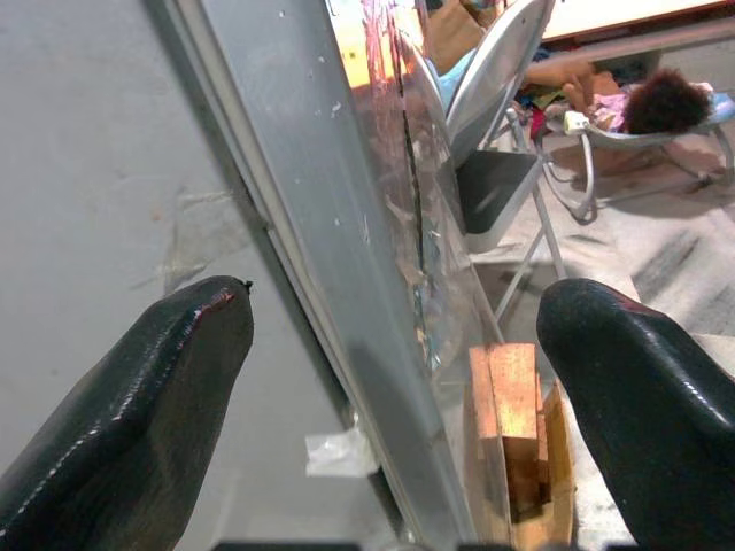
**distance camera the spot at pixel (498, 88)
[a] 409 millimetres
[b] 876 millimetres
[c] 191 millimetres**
[b] 876 millimetres

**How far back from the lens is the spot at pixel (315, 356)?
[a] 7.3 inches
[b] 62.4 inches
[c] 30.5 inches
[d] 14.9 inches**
[a] 7.3 inches

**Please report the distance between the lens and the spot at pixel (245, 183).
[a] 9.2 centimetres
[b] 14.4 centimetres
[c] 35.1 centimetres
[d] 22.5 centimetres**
[b] 14.4 centimetres

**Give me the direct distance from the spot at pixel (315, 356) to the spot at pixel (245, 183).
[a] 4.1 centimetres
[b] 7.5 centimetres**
[b] 7.5 centimetres

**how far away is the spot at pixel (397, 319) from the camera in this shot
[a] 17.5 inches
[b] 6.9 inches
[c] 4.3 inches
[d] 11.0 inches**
[b] 6.9 inches

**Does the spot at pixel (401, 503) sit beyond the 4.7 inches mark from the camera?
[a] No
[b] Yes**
[b] Yes

